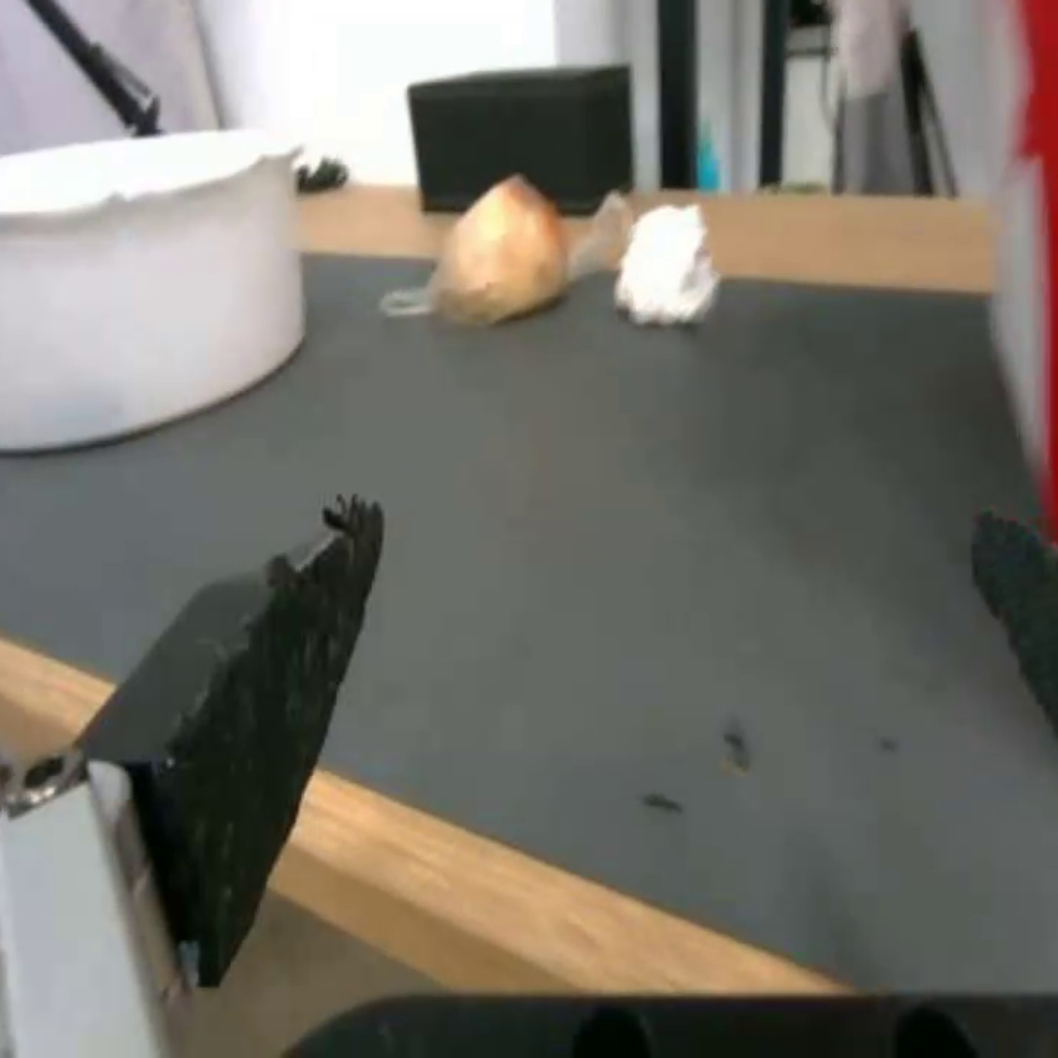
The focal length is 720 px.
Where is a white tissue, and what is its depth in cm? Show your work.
Location: (664, 284)
Edge pixels: (620, 265), (711, 265)
Size in the image = 711 - 620 = 91 px
True size ≈ 5.8 cm
Depth = focal length × true size / size in the image = 720 × 5.8 / 91 = 45.9 cm
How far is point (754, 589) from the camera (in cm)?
25.3
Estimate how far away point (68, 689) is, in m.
0.24
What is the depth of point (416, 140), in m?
0.75
